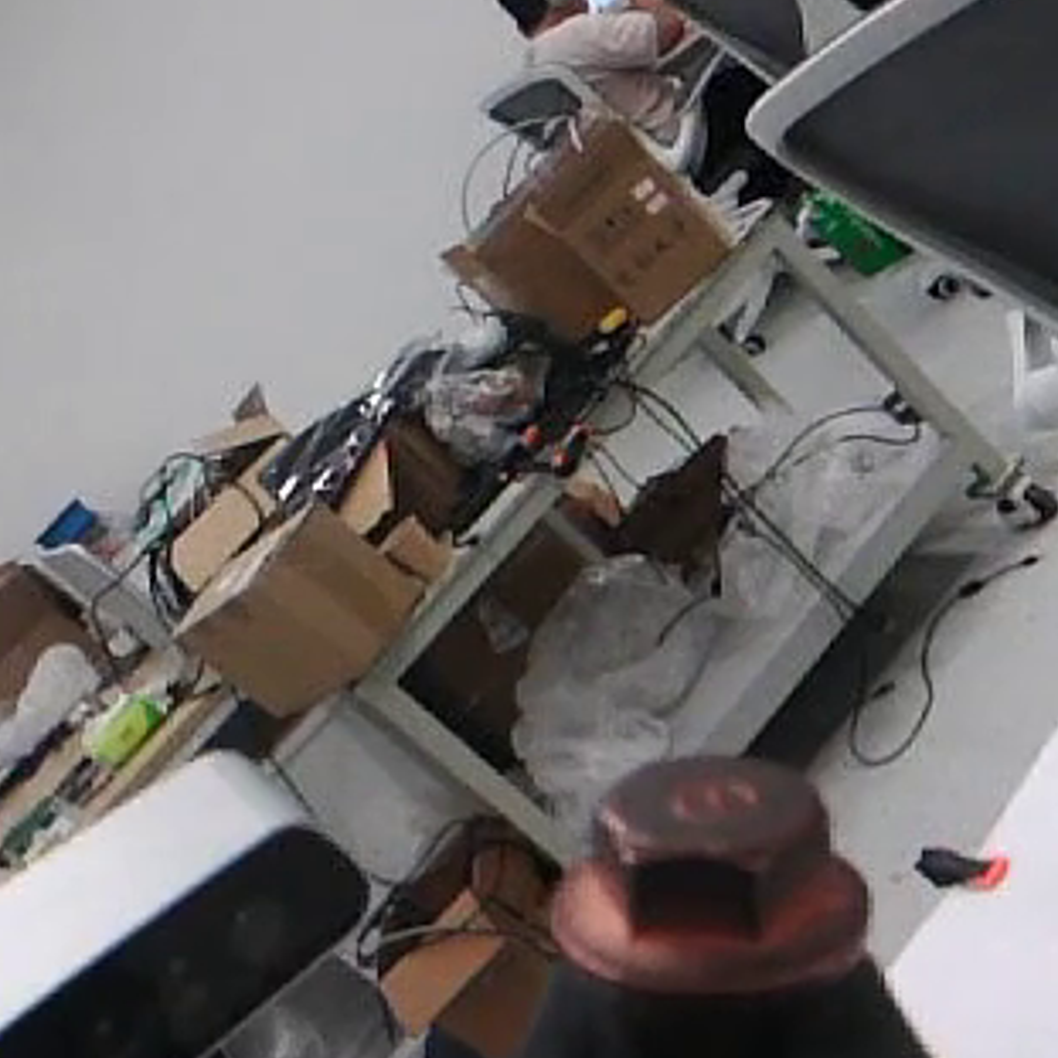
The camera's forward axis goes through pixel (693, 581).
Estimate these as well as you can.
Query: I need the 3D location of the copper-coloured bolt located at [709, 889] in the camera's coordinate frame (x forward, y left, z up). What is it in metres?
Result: (0.100, -0.001, -0.018)
